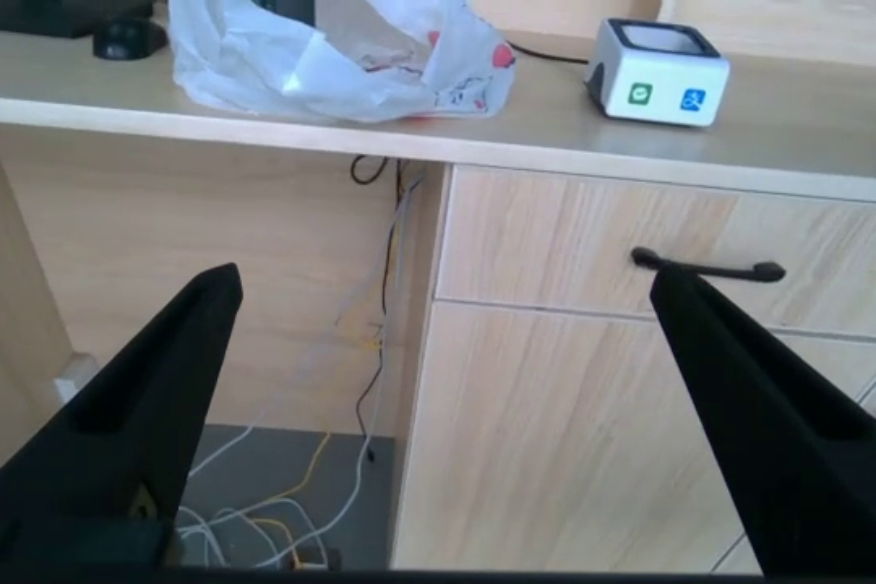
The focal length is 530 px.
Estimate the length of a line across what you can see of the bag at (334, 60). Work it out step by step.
True size: about 28.9 cm
Opposite edges: (176, 60), (515, 60)
Apparent size = 515 - 176 = 339 px
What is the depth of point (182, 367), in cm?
9.3
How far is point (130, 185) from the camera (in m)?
0.893
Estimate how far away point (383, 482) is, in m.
1.143
